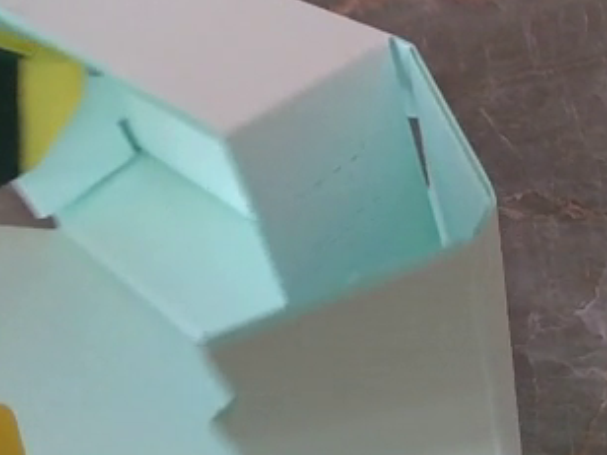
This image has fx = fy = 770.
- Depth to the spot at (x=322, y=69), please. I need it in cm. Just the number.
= 12.4
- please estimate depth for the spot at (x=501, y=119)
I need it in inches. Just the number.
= 12.2
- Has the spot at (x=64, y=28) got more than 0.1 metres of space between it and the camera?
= yes
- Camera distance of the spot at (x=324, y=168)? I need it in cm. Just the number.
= 12.5
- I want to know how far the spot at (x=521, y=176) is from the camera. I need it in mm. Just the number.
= 300
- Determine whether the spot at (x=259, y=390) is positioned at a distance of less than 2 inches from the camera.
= no
